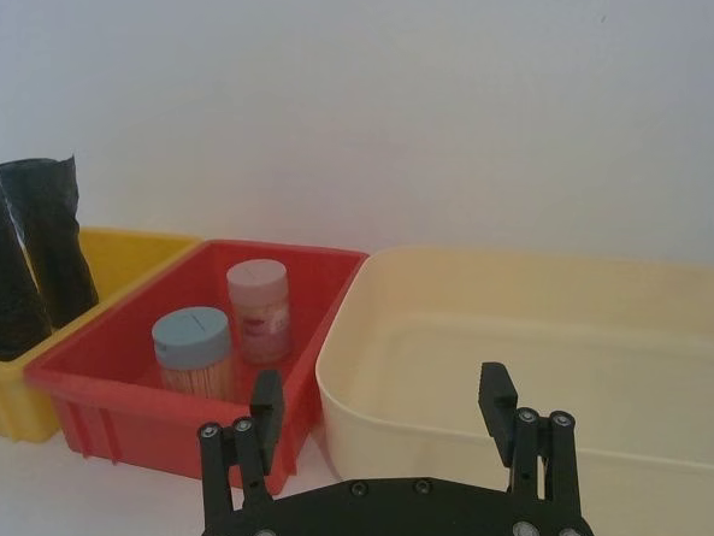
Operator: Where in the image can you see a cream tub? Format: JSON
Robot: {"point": [552, 274]}
